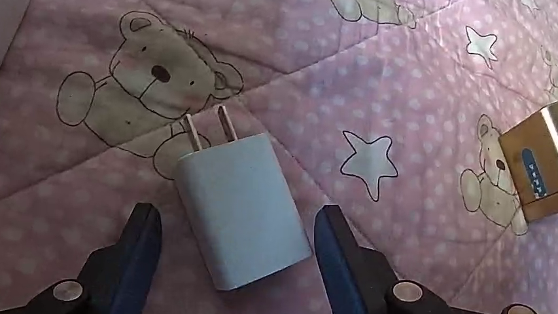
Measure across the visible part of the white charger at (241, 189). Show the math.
Physical span ≈ 3.1 cm
Edges: (186, 211), (283, 174)
Apparent span = √((283 - 186)² + (211 - 174)²) = 104 px
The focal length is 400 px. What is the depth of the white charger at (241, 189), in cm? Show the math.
Depth = focal length × physical span / apparent span = 400 × 3.1 / 104 = 11.9 cm
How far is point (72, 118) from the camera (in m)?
0.131
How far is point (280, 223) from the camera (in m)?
0.117
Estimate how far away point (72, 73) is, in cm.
13.7
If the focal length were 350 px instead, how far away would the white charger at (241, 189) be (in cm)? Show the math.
Depth = focal length × physical span / apparent span = 350 × 3.1 / 104 = 10.4 cm
